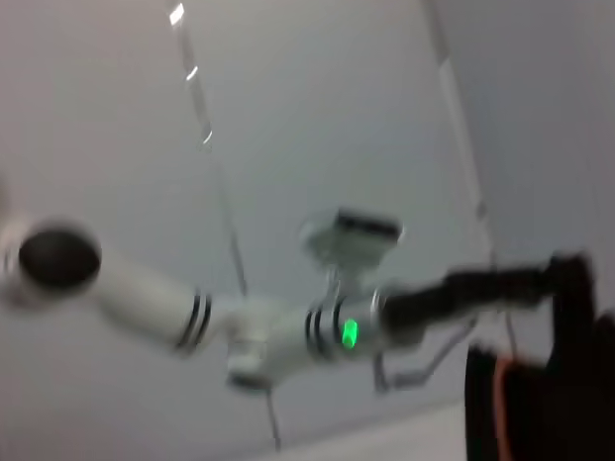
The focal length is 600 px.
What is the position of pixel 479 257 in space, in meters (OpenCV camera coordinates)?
(0.289, 0.046, 1.005)

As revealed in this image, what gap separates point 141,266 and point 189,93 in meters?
0.276

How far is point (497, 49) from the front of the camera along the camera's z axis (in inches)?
34.26

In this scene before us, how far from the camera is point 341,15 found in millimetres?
990

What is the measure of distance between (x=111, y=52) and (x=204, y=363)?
48.9cm

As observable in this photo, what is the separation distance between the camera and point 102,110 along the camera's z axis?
904 mm

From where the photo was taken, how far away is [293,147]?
3.140ft

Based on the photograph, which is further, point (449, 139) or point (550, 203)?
point (449, 139)

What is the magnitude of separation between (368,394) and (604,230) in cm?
42.8

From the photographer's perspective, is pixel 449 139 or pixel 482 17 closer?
pixel 482 17

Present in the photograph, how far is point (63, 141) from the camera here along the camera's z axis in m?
0.889

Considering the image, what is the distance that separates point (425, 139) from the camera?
3.291 ft

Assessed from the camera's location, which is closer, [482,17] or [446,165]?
[482,17]

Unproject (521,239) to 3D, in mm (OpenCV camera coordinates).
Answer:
(324, 14, 909)

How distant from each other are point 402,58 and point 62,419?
2.516 ft

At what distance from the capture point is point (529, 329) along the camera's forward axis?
934mm

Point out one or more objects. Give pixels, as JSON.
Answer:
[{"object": "bag", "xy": [544, 392]}]

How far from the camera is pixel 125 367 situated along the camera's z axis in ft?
2.906
